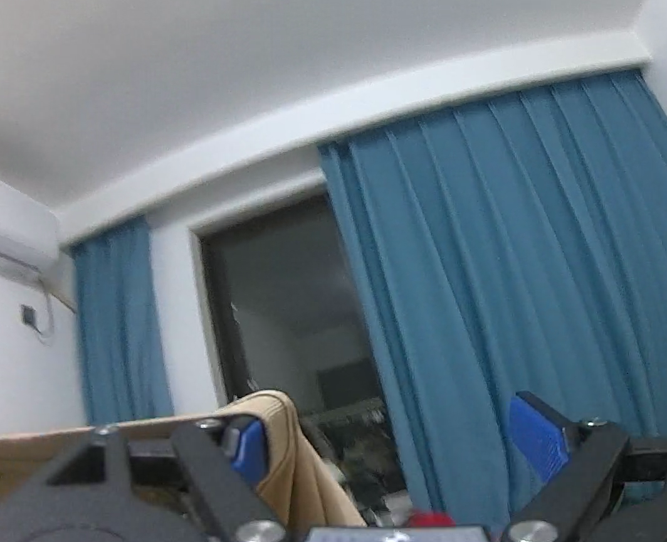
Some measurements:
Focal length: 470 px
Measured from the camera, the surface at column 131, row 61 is 154 cm away.
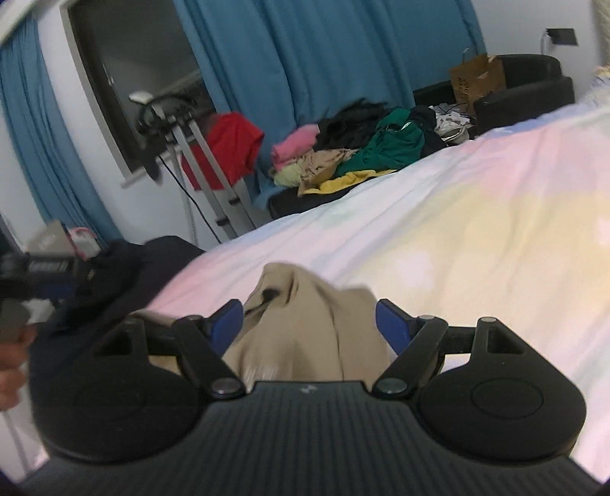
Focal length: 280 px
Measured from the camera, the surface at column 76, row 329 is 36 cm away.
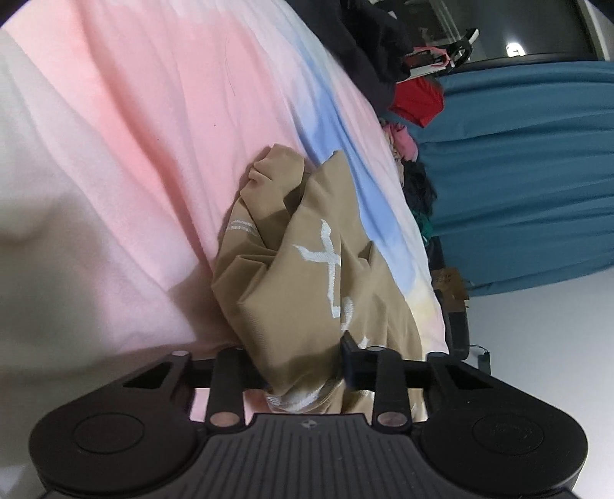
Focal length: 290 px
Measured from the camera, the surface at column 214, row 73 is 16 cm away.
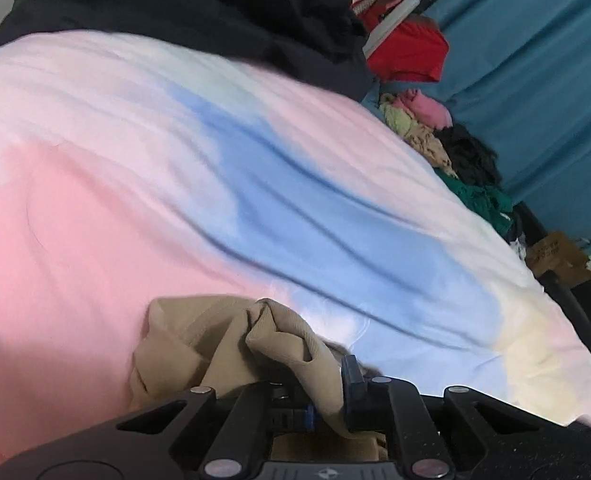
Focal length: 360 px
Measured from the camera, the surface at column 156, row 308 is 17 cm away.
